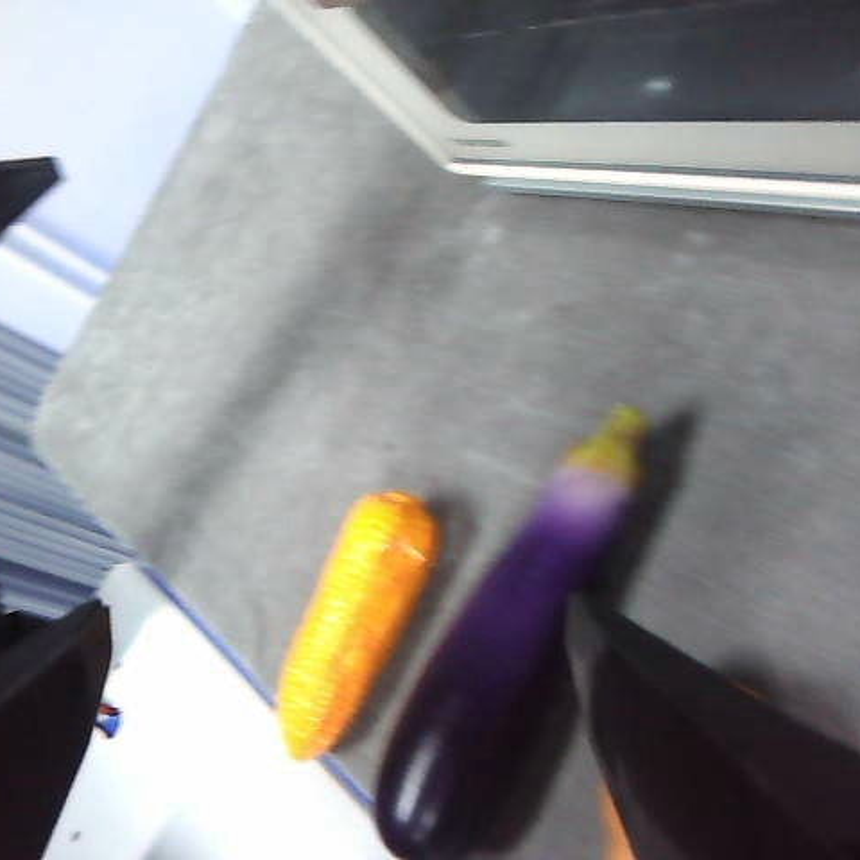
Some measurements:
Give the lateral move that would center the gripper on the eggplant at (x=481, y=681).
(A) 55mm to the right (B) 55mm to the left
A
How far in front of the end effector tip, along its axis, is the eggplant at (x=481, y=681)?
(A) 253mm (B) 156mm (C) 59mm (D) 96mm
B
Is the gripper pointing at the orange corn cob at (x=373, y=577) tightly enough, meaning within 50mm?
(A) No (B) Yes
A
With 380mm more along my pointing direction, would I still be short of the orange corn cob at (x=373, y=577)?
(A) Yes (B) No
B
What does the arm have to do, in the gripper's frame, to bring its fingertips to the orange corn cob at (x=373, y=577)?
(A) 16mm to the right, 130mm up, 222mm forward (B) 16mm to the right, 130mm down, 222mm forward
B
